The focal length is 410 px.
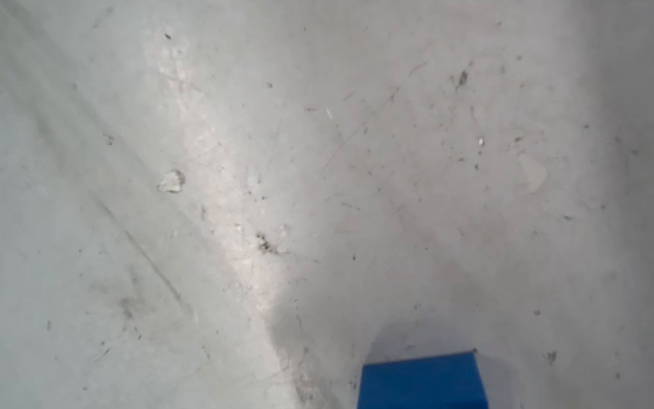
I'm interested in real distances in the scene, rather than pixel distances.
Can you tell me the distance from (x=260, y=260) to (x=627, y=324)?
0.326 ft

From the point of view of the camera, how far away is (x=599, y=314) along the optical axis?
102 millimetres

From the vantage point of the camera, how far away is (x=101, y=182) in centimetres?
12.1

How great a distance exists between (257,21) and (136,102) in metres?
0.038

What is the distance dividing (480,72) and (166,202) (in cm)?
8.8

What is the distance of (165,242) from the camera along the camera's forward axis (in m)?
0.121

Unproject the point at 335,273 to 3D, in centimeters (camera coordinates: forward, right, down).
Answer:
(11.3, 0.3, 1.8)

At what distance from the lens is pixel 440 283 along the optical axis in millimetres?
109

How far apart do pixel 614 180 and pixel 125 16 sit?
12.7 cm

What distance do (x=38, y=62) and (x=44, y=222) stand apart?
4.1cm

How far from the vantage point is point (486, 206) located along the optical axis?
10.3cm

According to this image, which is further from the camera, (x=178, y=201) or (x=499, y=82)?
(x=178, y=201)

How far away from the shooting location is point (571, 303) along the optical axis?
0.338 ft

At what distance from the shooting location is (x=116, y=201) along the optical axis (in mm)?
121

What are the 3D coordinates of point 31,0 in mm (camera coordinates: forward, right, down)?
(114, -75, -48)

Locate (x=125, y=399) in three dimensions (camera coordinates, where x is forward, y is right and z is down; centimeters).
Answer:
(13.4, -6.2, 5.7)

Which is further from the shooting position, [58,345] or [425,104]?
[58,345]

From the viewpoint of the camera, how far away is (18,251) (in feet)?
0.425

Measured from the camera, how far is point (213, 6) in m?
0.105

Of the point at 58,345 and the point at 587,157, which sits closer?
the point at 587,157

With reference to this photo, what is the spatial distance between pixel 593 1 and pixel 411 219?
6.3cm
